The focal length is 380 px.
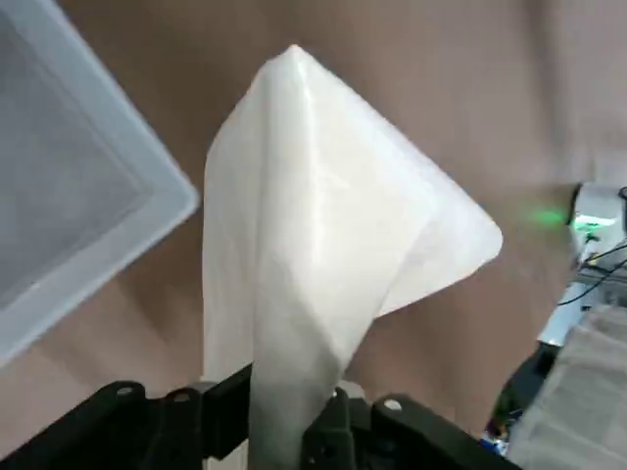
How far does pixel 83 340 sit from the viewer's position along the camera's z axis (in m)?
0.351

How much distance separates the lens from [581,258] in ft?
3.496

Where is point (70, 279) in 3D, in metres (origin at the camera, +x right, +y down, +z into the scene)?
(-0.201, 0.032, 0.309)

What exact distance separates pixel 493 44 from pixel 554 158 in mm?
359

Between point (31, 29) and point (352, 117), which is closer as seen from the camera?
point (352, 117)

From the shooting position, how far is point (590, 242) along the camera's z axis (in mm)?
1034

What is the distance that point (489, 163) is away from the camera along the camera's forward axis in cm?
72.9

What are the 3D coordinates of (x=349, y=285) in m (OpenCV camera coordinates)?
(0.015, 0.019, 0.163)

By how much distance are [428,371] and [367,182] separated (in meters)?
0.600

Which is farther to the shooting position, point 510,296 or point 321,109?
point 510,296

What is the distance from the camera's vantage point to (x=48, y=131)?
1.057 feet

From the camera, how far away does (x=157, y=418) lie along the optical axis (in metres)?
0.098

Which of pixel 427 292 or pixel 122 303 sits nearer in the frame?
pixel 427 292

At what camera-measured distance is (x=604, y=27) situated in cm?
98.0

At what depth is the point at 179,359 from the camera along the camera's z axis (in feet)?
1.331

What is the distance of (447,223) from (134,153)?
276 millimetres

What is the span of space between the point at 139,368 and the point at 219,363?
18.7cm

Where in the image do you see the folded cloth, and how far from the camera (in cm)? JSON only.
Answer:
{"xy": [333, 207], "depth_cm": 16.3}
